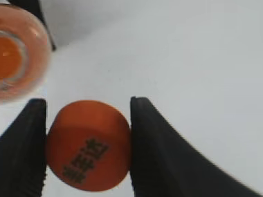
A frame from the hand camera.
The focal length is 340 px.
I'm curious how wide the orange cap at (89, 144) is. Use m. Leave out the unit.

0.027

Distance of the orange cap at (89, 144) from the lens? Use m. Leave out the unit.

0.105

